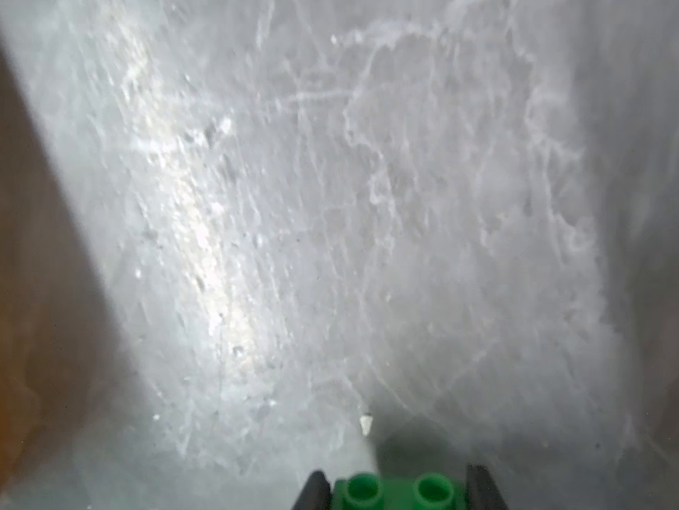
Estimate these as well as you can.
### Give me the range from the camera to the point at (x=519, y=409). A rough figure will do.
106 millimetres

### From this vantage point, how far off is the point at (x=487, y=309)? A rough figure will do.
102 millimetres

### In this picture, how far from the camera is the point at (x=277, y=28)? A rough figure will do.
96 millimetres

